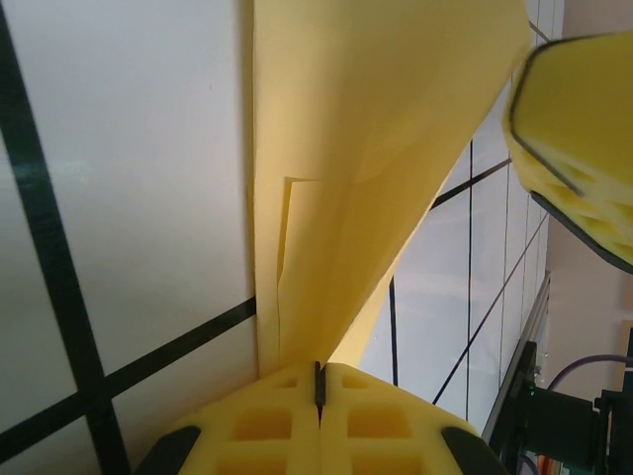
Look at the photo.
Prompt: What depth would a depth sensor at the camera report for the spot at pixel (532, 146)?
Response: about 2.7 in

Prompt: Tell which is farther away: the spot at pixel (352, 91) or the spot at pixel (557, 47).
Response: the spot at pixel (352, 91)

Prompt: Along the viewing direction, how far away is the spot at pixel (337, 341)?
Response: about 4.1 in

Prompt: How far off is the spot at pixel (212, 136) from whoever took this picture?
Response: about 2.8 in

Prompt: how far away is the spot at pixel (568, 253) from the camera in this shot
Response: about 23.6 in

